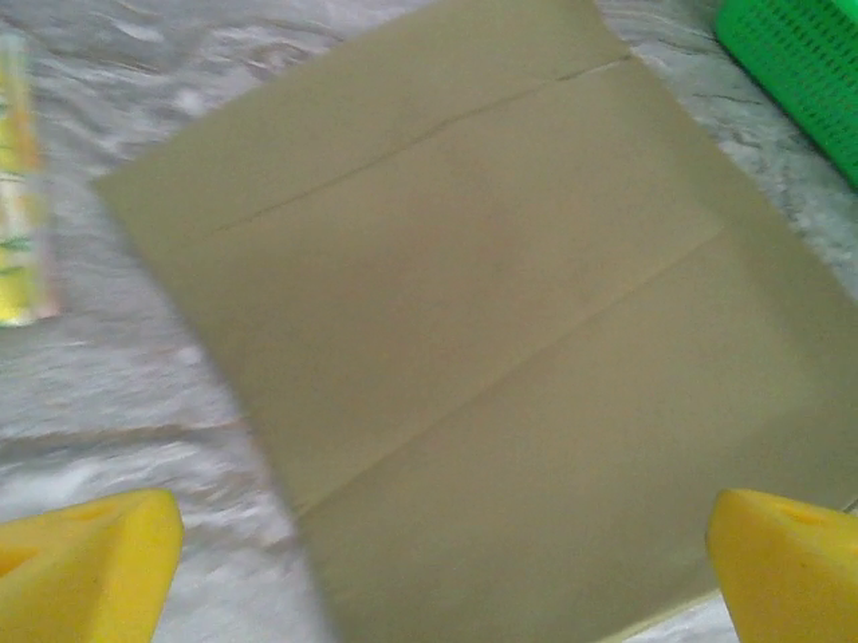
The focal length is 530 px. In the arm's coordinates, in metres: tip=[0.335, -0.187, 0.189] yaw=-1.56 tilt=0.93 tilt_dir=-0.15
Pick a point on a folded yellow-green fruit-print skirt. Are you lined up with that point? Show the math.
Folded yellow-green fruit-print skirt: at (14, 201)
Spot straight below the gripper: (368, 559)
Error right in the image ≈ -0.189 m
Error up in the image ≈ 0.161 m
Image right, in the arm's axes = (cos(yaw), sin(yaw)) = (cos(-1.56), sin(-1.56)) = (0.011, -1.000)
Image up, in the arm's axes = (-sin(yaw), cos(yaw)) = (1.000, 0.011)
Move = error right * image right + error up * image up = -0.189 * (0.011, -1.000) + 0.161 * (1.000, 0.011) = (0.159, 0.191) m
New position = tip + move = (0.335, -0.187) + (0.159, 0.191) = (0.494, 0.004) m
Distance to move = sqrt(0.159^2 + 0.191^2) = 0.249 m
Lined up (within 0.02 m)? 0.249 >= 0.02, so no
